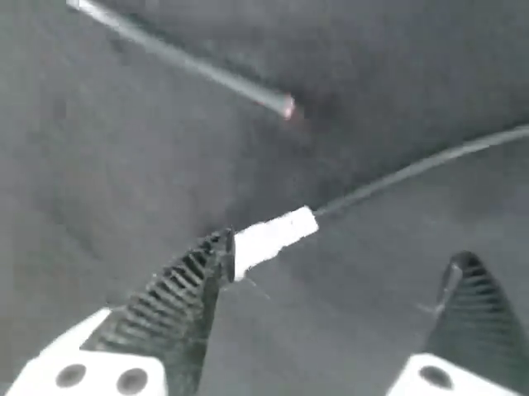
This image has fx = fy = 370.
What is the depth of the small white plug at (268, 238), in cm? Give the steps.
Physical span ~ 1.4 cm
Edge pixels: (258, 222), (278, 253)
Span in the image = sqrt((278 - 258)**2 + (253 - 222)**2) = 37 px
Depth = focal length * physical span / span in the image = 370 * 1.4 / 37 = 14.0 cm
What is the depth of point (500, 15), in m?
0.100
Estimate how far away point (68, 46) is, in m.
0.117
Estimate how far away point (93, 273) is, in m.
0.152
